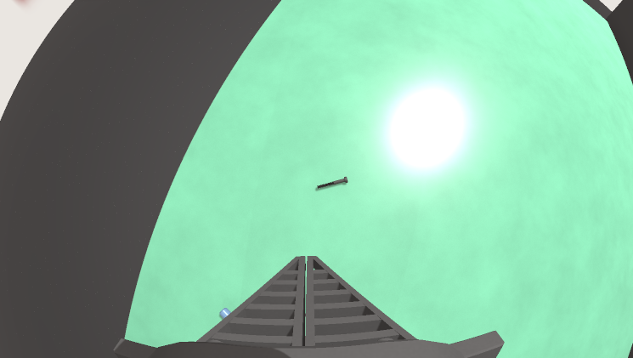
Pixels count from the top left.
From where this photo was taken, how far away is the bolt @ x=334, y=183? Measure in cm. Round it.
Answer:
approx. 22cm
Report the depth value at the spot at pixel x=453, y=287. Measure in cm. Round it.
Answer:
approx. 19cm
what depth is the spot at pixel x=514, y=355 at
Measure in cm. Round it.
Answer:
approx. 17cm
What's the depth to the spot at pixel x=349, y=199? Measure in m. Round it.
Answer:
approx. 0.22m
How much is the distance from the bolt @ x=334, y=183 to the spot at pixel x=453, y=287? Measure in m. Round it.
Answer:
approx. 0.14m
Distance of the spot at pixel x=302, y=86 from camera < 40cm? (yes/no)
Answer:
yes
